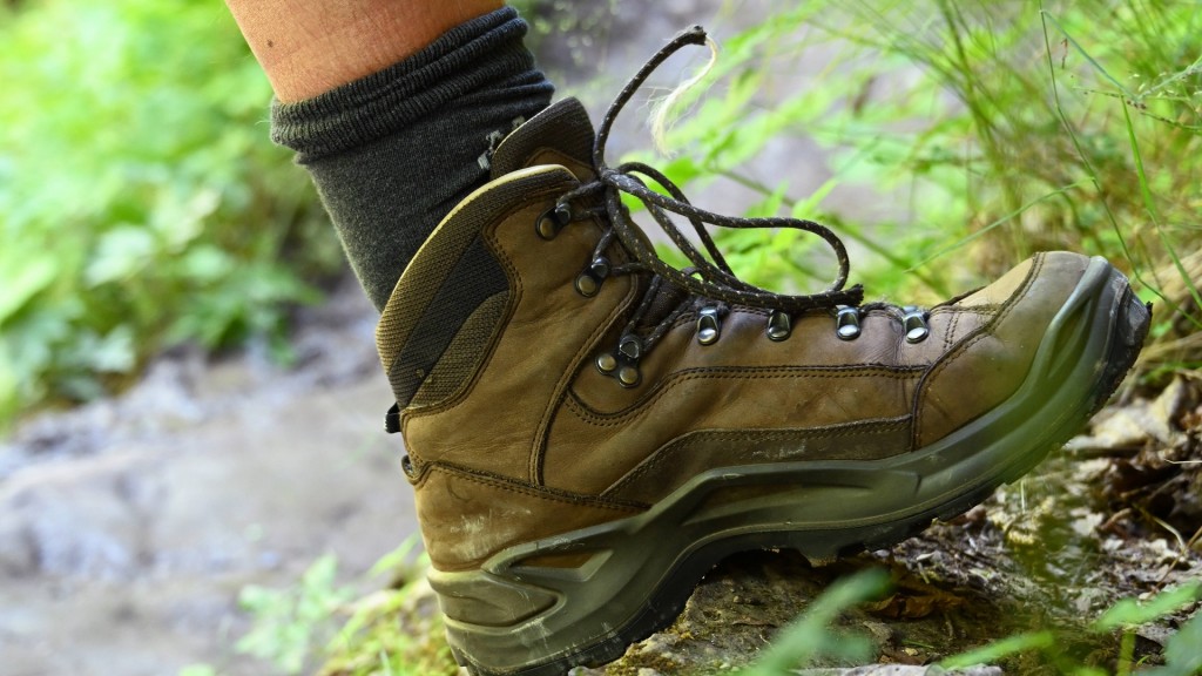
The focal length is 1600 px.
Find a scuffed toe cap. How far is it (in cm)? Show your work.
Pixel: (995, 343)
Endpoints: (913, 446), (1069, 254)
Span in the image = sqrt((1069 - 913)^2 + (446 - 254)^2) = 247 px
Real span ≈ 9.5 cm
Depth = focal length * real span / span in the image = 1600 * 9.5 / 247 = 61.5 cm
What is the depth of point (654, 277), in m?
0.652
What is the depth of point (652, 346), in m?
0.639
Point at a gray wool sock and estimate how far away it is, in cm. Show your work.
Pixel: (413, 140)
Endpoints: (335, 224), (524, 21)
Span in the image = sqrt((524 - 335)^2 + (224 - 21)^2) = 277 px
Real span ≈ 11.1 cm
Depth = focal length * real span / span in the image = 1600 * 11.1 / 277 = 64.1 cm
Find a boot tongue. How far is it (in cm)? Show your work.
Pixel: (547, 136)
Endpoints: (492, 161), (591, 122)
Span in the image = sqrt((591 - 492)^2 + (161 - 122)^2) = 106 px
Real span ≈ 4.2 cm
Depth = focal length * real span / span in the image = 1600 * 4.2 / 106 = 63.4 cm
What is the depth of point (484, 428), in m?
0.642
